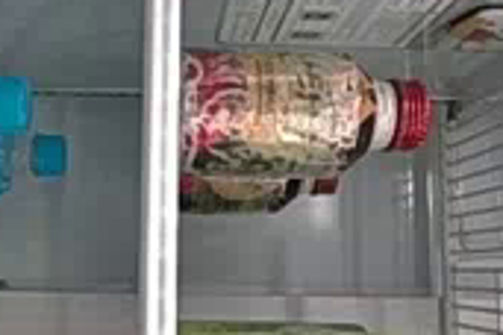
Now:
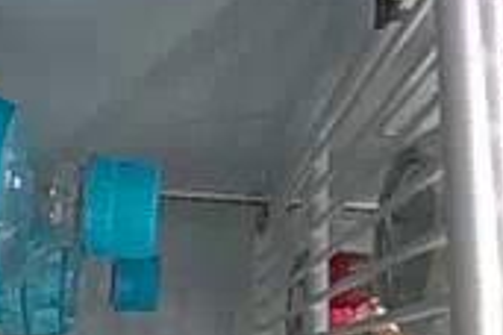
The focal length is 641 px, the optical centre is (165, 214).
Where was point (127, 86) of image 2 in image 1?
[28, 17]
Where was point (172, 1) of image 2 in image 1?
out of view
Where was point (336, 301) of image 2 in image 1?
hidden
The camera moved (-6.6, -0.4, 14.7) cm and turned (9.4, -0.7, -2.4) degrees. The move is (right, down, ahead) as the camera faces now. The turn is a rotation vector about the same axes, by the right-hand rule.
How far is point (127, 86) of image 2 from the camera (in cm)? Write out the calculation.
Same point in image 1: (28, 17)
Lens distortion: small
With the camera's turn undone = (28, 17) rotated by (-9.4, 0.7, 2.4) degrees = (47, 123)
Disparity in x = 47 - 127 = -80 px
Pixels from centre = 47 - 165 = -118 px
Depth = (focal length * move right - pixels from centre * move ahead) / disparity = (641 * (-6.6) - (-118) * 14.7) / (-80) = (-4230.6 - (-1734.6)) / (-80) = -2496 / (-80) = 31.2 cm
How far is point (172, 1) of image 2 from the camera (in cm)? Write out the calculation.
Same point in image 1: out of view, so can't triangulate
Estimated depth: about 23.1 cm
